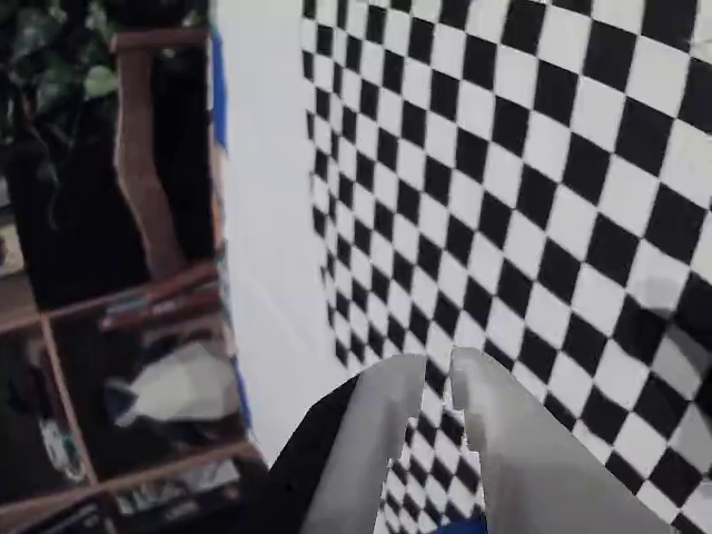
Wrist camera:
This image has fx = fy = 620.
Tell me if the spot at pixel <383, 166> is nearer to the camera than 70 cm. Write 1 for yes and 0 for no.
1
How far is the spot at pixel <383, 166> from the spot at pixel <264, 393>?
40.4 cm.
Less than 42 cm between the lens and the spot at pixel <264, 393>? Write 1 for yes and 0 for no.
0
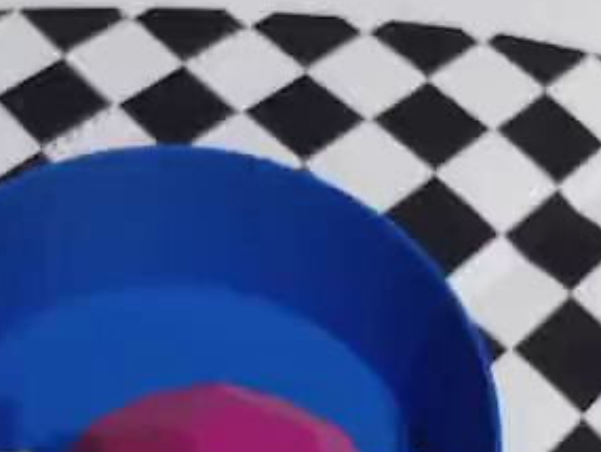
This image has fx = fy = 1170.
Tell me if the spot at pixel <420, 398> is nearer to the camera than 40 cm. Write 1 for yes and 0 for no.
1
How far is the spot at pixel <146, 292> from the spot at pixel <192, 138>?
4.2 cm.
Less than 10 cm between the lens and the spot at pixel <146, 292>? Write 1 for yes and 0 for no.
0
